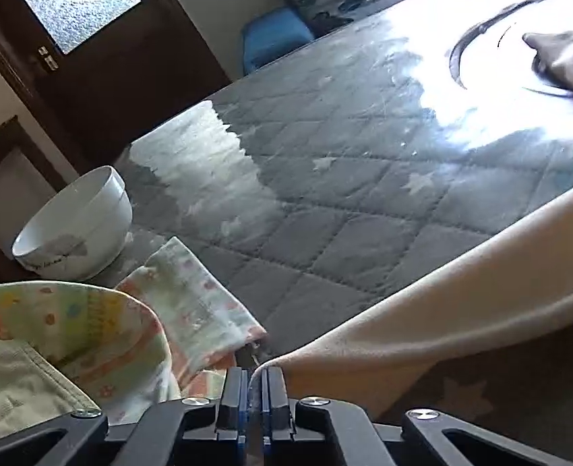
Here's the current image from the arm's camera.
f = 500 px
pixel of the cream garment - x=520, y=257
